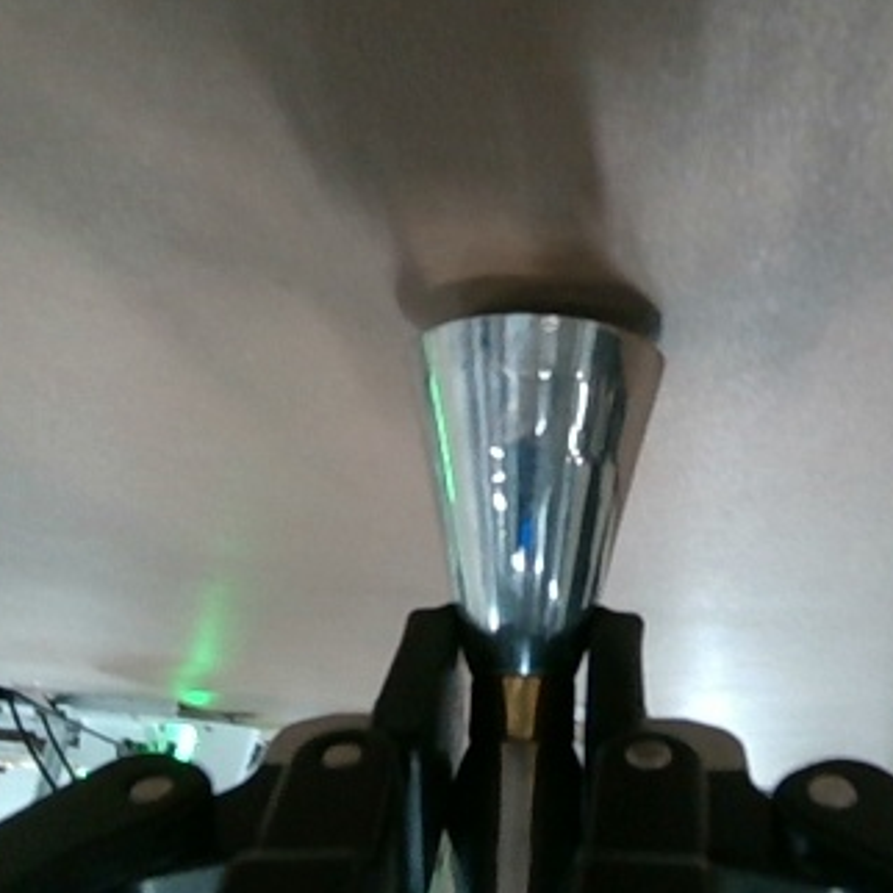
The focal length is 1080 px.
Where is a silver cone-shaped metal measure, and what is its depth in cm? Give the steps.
Position in the image: (539, 400)
Edge pixels: (542, 314), (542, 672)
Span in the image = 672 - 314 = 358 px
True span ≈ 4.7 cm
Distance from the camera = focal length * true span / span in the image = 1080 * 4.7 / 358 = 14.2 cm
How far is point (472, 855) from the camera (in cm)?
13.1
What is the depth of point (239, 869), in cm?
9.2
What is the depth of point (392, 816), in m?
0.110
